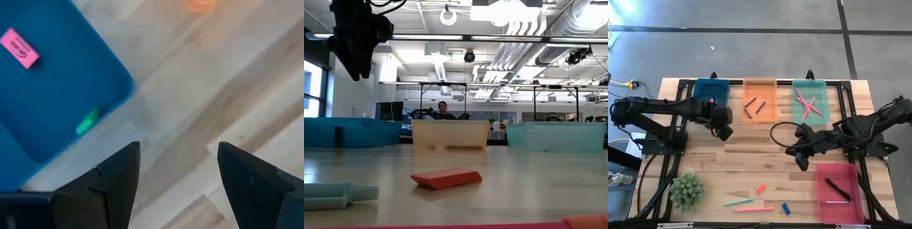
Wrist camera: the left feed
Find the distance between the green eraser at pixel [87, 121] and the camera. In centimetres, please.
21 centimetres
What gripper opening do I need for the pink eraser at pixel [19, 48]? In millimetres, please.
23 millimetres
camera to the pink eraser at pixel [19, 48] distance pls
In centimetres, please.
24 centimetres
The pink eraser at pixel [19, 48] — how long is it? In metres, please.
0.05 metres
